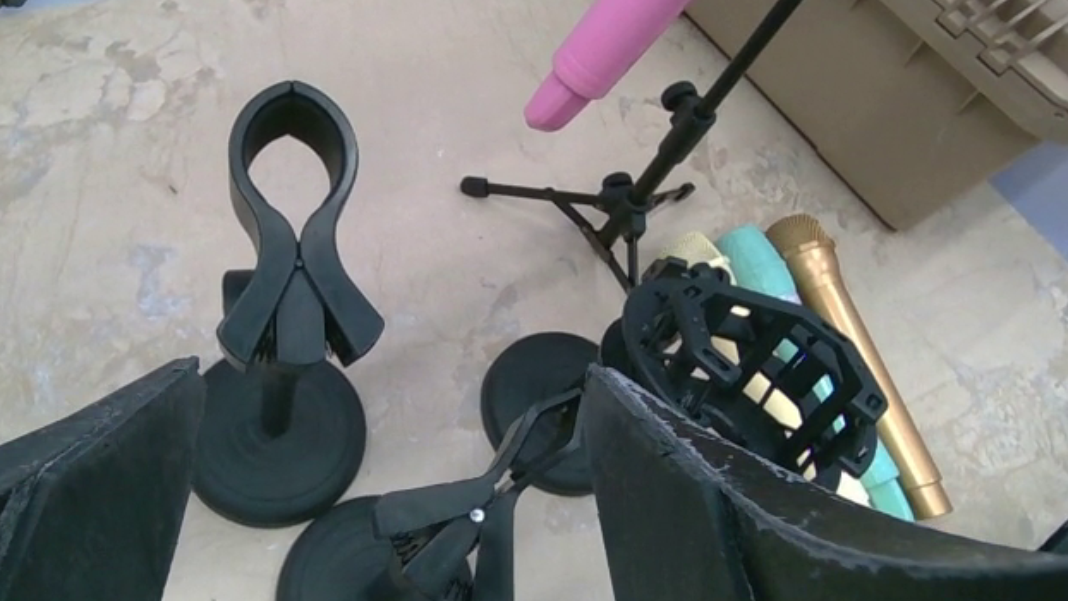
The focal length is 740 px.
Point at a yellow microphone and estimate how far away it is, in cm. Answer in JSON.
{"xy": [799, 237], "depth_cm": 56.7}
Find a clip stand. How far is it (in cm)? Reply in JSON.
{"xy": [284, 426], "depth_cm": 43.0}
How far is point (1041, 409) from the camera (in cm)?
58.8
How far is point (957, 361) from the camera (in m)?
0.594
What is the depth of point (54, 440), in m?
0.099
